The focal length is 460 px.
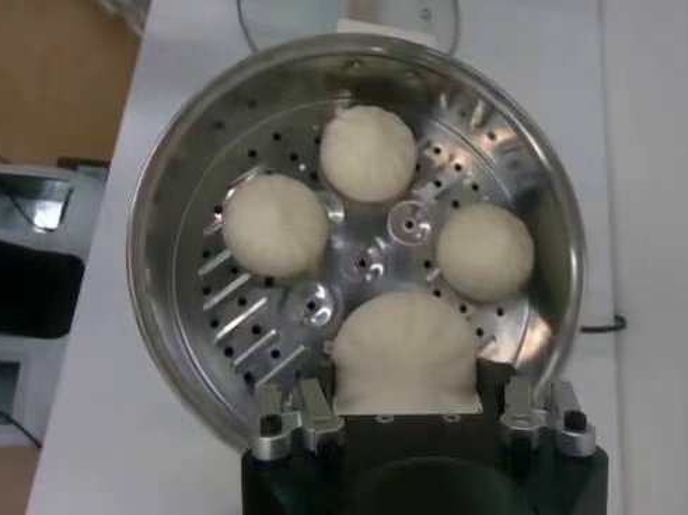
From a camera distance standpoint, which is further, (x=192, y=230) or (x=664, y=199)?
(x=664, y=199)

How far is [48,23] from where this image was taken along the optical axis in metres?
1.38

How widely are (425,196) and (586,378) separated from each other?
301 millimetres

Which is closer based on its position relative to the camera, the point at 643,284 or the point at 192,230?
the point at 192,230

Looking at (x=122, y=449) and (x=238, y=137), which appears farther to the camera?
(x=122, y=449)

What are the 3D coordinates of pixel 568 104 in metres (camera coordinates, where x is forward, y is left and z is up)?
(0.581, -0.294, 0.201)

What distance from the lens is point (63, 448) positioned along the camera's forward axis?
0.46 metres

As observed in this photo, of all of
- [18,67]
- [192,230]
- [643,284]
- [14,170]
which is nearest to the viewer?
[192,230]

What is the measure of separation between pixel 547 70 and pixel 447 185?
33.7cm

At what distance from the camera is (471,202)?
1.229ft

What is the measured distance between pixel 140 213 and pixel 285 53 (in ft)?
0.47

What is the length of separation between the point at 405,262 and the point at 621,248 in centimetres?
33.0

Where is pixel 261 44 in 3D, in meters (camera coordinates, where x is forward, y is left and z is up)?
(0.583, 0.100, 0.263)

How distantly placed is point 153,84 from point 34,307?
58.3cm

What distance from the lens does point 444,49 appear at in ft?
1.90

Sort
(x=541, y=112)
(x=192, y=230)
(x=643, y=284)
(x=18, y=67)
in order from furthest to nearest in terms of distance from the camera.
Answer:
(x=18, y=67)
(x=541, y=112)
(x=643, y=284)
(x=192, y=230)

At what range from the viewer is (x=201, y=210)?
367 mm

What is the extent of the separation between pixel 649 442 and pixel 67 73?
5.170ft

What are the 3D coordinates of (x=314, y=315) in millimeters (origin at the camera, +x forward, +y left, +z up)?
(355, 22, -44)

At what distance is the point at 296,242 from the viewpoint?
0.32 meters

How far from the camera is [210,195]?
0.37m

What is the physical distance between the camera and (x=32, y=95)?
1330 mm

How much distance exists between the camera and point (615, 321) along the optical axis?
1.676 ft
